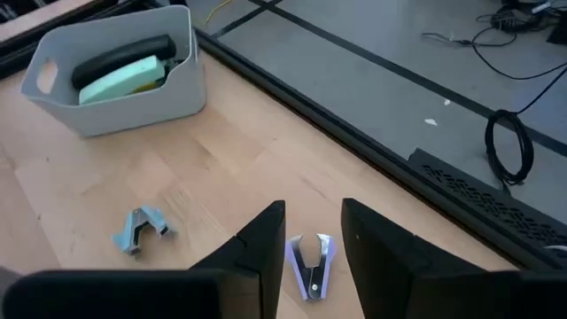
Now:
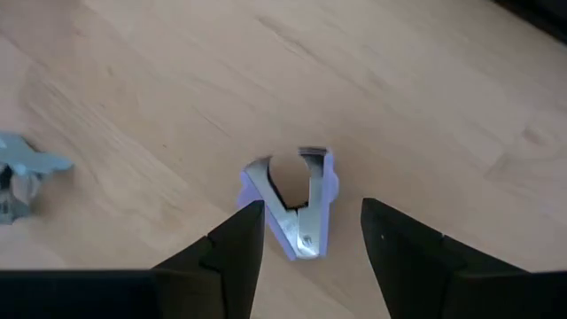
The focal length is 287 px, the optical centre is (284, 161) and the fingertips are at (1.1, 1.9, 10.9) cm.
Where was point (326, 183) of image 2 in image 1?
[329, 250]
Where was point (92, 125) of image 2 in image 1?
[198, 212]
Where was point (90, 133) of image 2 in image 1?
[196, 215]
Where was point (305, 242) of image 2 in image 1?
[313, 289]
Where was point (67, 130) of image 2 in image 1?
[182, 212]
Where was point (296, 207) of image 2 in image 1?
[310, 268]
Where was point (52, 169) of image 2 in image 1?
[172, 228]
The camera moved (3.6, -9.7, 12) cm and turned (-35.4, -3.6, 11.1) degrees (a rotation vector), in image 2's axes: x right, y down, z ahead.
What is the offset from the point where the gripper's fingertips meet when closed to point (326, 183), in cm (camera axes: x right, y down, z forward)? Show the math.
Same point in image 1: (329, 250)
Lens distortion: small
Corrected for the turn = (329, 250) rotated by (35.4, 3.6, -11.1) degrees = (348, 55)
Parallax in y = 55 - 183 = -128 px
Pixels from centre = 55 - 161 = -106 px
Depth = (focal length · move down - pixels from centre · move ahead) / parallax = (287 · (-9.7) - (-106) · 12) / (-128) = (-2783.9 - (-1272)) / (-128) = -1511.9 / (-128) = 11.8 cm
Right of the camera = (x - centre x) · depth / focal length = (326 - 284) · 11.8 / 287 = 1.7 cm
Down from the camera = (y - centre y) · depth / focal length = (183 - 161) · 11.8 / 287 = 0.9 cm
From the fingertips = (right, down, depth) - fingertips = (1.7, 0.9, 11.8) - (1.1, 1.9, 10.9) = (0.6, -1.0, 0.9) cm
Between the fingers? maybe
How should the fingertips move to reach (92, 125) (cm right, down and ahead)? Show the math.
Same point in image 1: (198, 212)
Lens distortion: small
Corrected for the turn = (198, 212) rotated by (35.4, 3.6, -11.1) degrees = (206, 43)
Parallax in x = 206 - 92 = 114 px
Pixels from centre = 206 - 284 = -78 px
Depth = (focal length · move right - pixels from centre · move ahead) / parallax = (287 · 3.6 - (-78) · 12) / 114 = (1033.2 - (-936)) / 114 = 1969.2 / 114 = 17.3 cm
Right of the camera = (x - centre x) · depth / focal length = (92 - 284) · 17.3 / 287 = -11.6 cm
Down from the camera = (y - centre y) · depth / focal length = (125 - 161) · 17.3 / 287 = -2.2 cm
From the fingertips = (right, down, depth) - fingertips = (-11.6, -2.2, 17.3) - (1.1, 1.9, 10.9) = (-12.7, -4.1, 6.4) cm
Between the fingers? no
